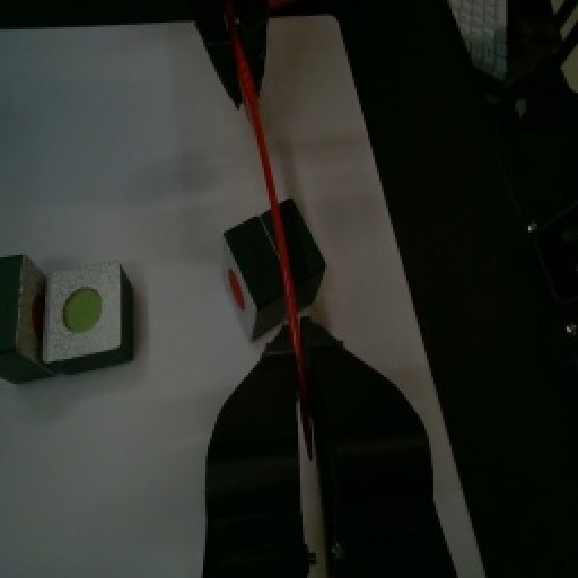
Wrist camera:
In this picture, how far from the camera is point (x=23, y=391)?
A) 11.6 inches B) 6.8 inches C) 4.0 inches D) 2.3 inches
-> B
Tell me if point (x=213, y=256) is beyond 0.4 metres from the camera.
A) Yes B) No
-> B
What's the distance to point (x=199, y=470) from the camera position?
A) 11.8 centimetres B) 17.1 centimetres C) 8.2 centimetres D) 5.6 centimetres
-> B
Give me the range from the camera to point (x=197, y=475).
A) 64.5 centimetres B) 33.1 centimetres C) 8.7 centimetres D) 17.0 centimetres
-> D
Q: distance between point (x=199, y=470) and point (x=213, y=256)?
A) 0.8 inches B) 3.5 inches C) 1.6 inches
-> B
